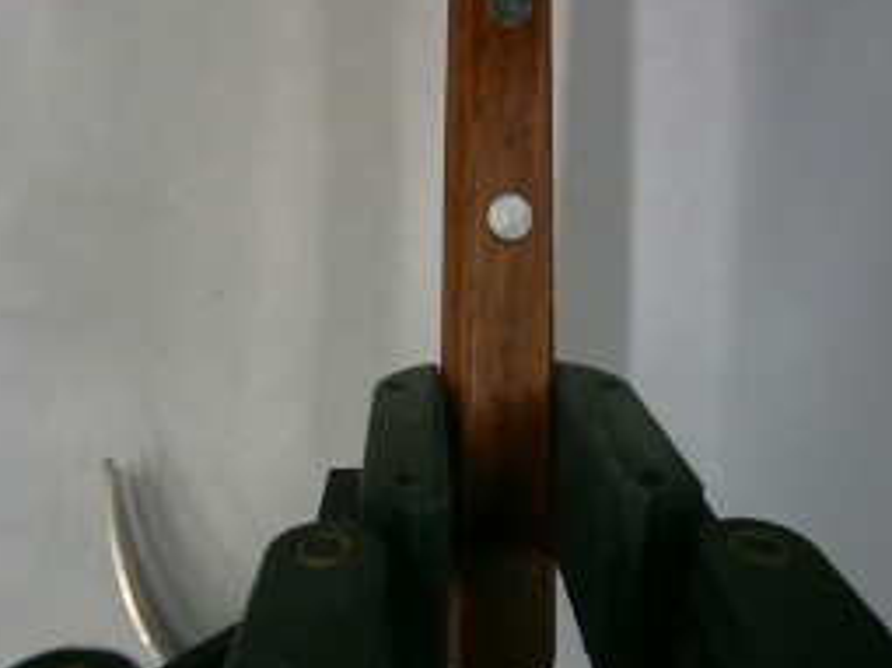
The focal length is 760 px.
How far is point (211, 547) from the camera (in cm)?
16.0
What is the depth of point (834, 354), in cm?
14.9
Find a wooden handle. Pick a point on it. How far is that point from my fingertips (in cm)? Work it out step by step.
Where the fingertips would meet: pixel (497, 425), depth ≈ 11.4 cm
Wooden handle: pixel (498, 120), depth ≈ 8.5 cm
Forward = object depth − fingertip depth = 8.5 − 11.4 = -2.9 cm
Right of the fingertips ≈ -0.2 cm
Down from the fingertips ≈ -3.6 cm
Straight-line distance = √(forward² + right² + down²) = √((-2.9)² + (-0.2)² + (-3.6)²) = 4.6 cm
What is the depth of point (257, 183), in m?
0.164
